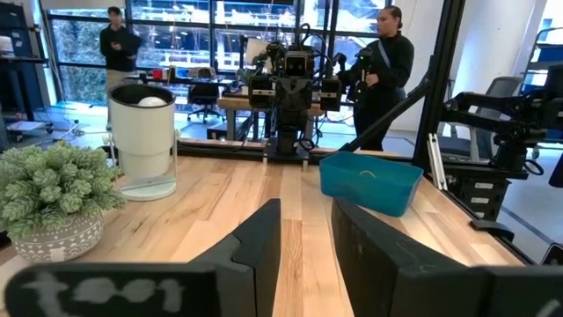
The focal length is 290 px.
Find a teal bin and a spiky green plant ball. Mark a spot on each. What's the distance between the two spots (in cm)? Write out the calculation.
Teal bin: at (376, 181), depth ≈ 52.1 cm
Spiky green plant ball: at (57, 180), depth ≈ 32.1 cm
Offset across the image ≈ 42.7 cm
Depth offset = 52.1 - 32.1 = 20.0 cm
Straight-line distance = sqrt(offset across the image^2 + depth offset^2) = sqrt(42.7^2 + 20.0^2) = 47.2 cm
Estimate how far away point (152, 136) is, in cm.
49.5
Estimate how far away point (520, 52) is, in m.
3.02
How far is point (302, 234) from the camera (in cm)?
45.0
